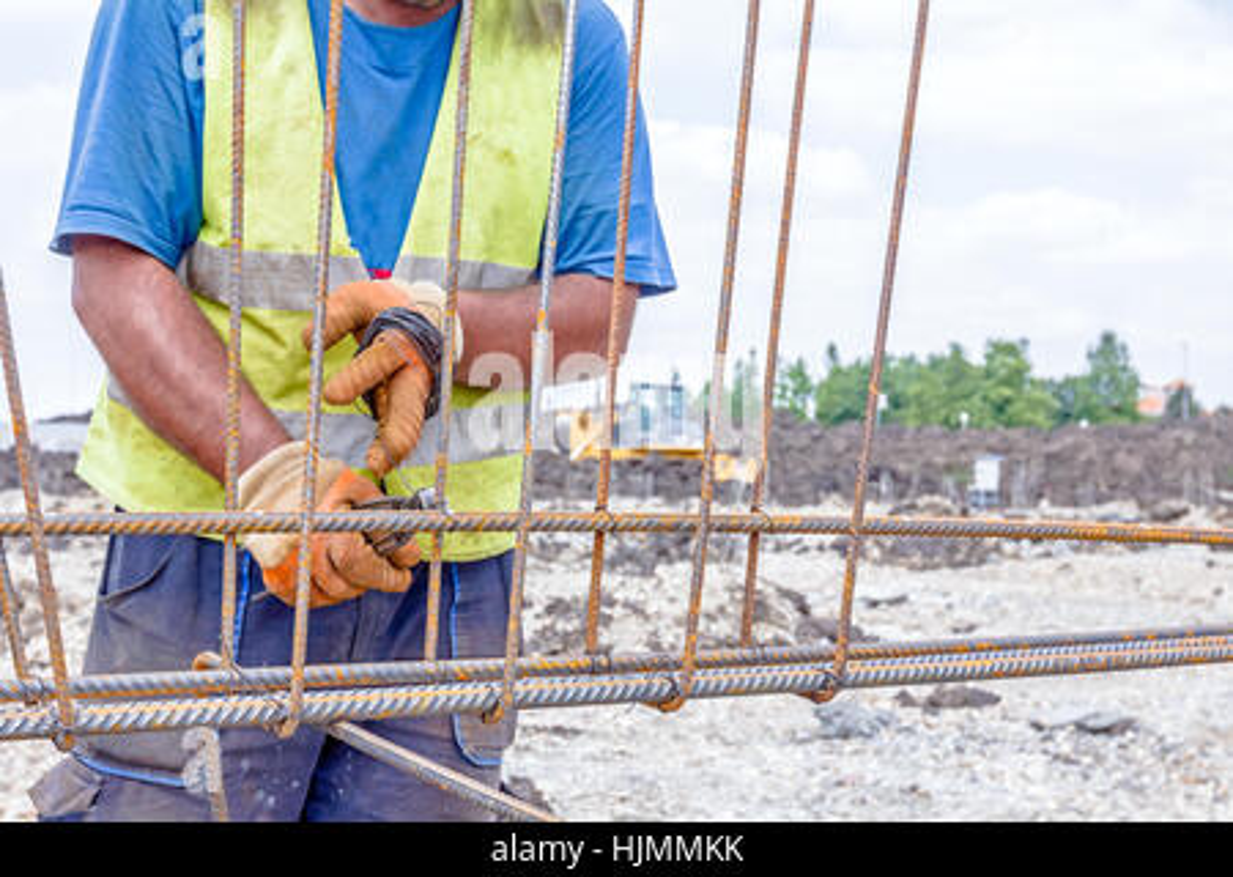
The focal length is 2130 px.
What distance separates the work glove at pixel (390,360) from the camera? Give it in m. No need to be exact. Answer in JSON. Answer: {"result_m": 2.1}
